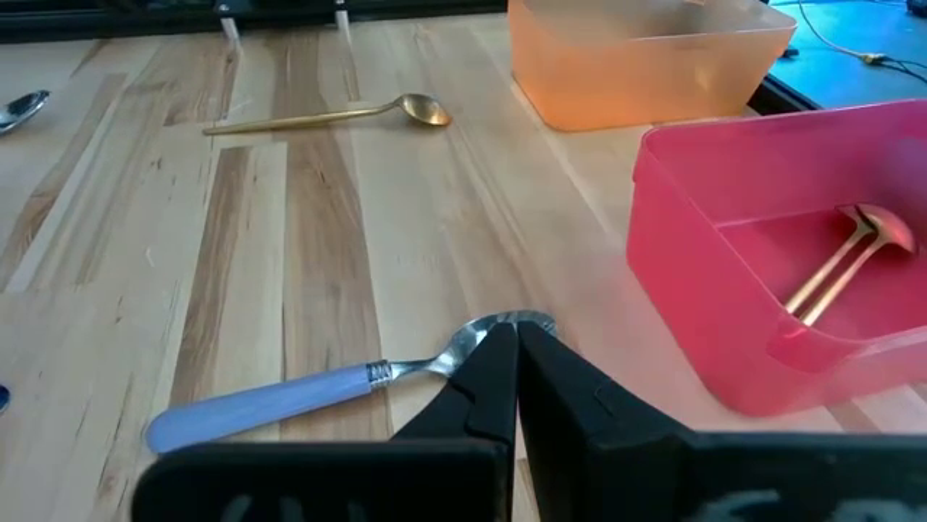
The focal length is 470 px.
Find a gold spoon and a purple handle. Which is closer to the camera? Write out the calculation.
Gold spoon: at (420, 106), depth ≈ 34.7 cm
Purple handle: at (200, 421), depth ≈ 18.3 cm
Depths: 18.3 < 34.7
Closer to the camera: purple handle
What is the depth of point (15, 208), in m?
0.273
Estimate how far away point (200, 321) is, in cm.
22.2
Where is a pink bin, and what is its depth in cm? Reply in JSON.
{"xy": [745, 181], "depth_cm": 26.2}
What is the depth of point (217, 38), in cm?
45.2
